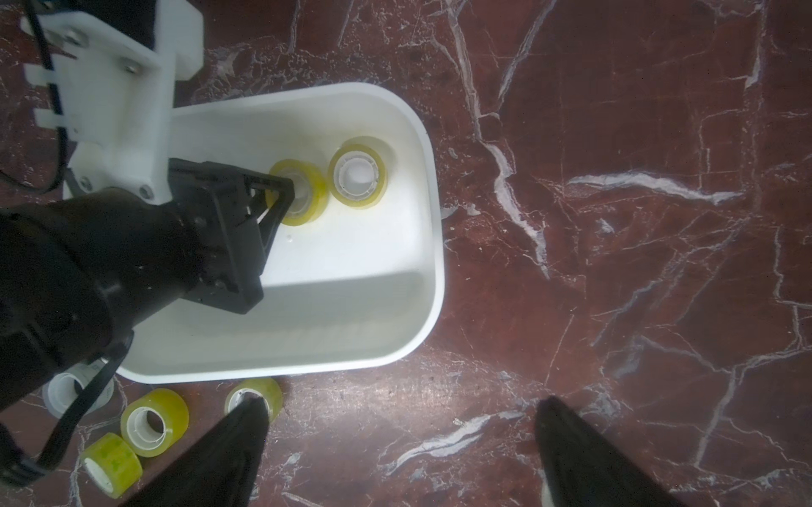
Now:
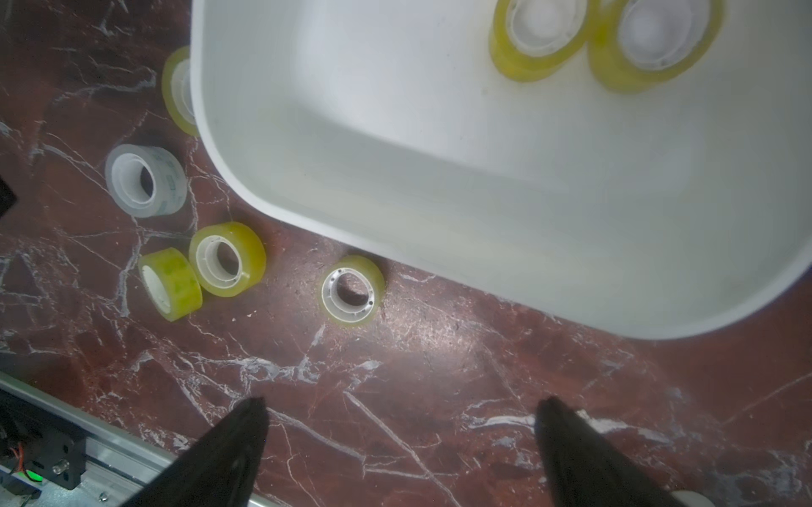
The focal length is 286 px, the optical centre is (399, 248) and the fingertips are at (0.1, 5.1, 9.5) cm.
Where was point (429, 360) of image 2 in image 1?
[334, 432]
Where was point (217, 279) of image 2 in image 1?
[149, 443]
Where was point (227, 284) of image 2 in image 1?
[158, 443]
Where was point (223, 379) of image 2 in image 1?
out of view
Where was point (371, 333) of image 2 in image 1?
[284, 431]
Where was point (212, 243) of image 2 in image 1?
[139, 415]
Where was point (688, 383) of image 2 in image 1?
[508, 364]
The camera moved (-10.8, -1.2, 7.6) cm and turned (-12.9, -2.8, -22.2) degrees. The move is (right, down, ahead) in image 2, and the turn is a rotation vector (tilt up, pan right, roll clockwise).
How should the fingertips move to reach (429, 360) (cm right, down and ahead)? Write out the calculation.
Match in image 1: (334, 432)
Lens distortion: small
Corrected for the turn = (334, 432) rotated by (12.9, 2.8, 22.2) degrees = (308, 321)
Disparity in x = 308 - 429 = -121 px
Pixels from centre = 308 - 399 = -91 px
Depth = (focal length * move right - pixels from centre * move ahead) / disparity = (286 * (-10.8) - (-91) * 7.6) / (-121) = (-3088.8 - (-691.6)) / (-121) = -2397.2 / (-121) = 19.8 cm
Right of the camera ~ 2.1 cm
Down from the camera ~ 7.2 cm
From the fingertips = (right, down, depth) - fingertips = (2.1, 7.2, 19.8) - (0.1, 5.1, 9.5) = (2.0, 2.1, 10.3) cm
Between the fingers? no
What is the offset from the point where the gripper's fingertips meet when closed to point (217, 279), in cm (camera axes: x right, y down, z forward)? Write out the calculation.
Match in image 1: (149, 443)
Lens distortion: small
Corrected for the turn = (149, 443) rotated by (12.9, 2.8, 22.2) degrees = (154, 267)
Disparity in x = 154 - 217 = -63 px
Pixels from centre = 154 - 399 = -245 px
Depth = (focal length * move right - pixels from centre * move ahead) / disparity = (286 * (-10.8) - (-245) * 7.6) / (-63) = (-3088.8 - (-1862)) / (-63) = -1226.8 / (-63) = 19.5 cm
Right of the camera = (x - centre x) * depth / focal length = (217 - 399) * 19.5 / 286 = -12.4 cm
Down from the camera = (y - centre y) * depth / focal length = (279 - 248) * 19.5 / 286 = 2.1 cm
From the fingertips = (right, down, depth) - fingertips = (-12.4, 2.1, 19.5) - (0.1, 5.1, 9.5) = (-12.5, -3.0, 10.0) cm
Between the fingers? no
